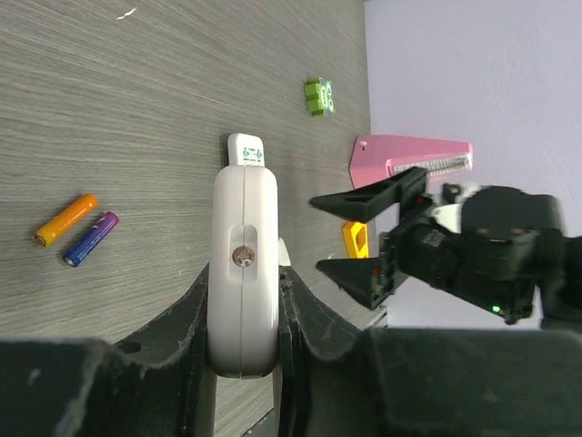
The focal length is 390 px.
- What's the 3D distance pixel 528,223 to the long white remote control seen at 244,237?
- ~27.3cm
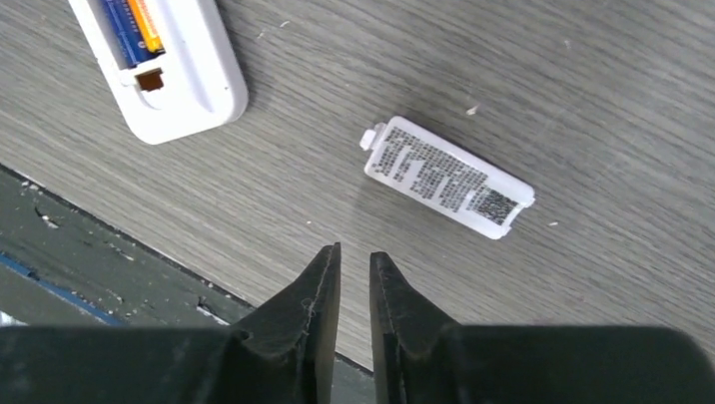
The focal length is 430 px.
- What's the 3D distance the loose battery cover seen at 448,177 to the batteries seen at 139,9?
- ~11.6cm
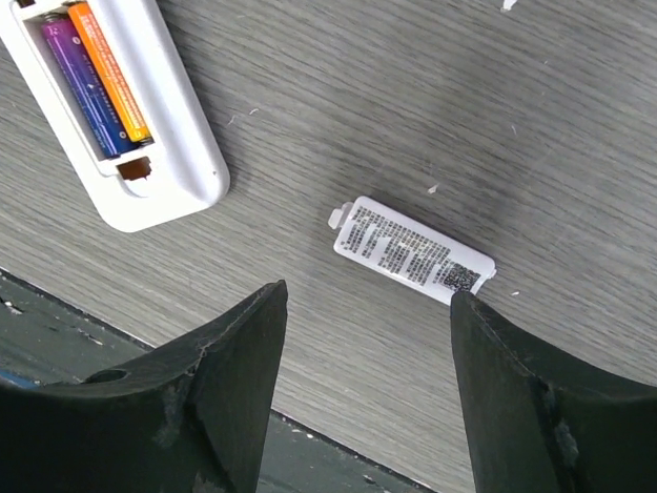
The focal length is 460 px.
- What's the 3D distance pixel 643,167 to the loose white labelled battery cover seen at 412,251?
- ~8.0cm
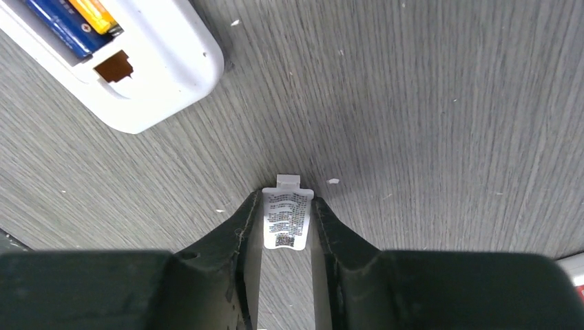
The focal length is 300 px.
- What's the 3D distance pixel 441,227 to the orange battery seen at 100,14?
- ~17.7cm
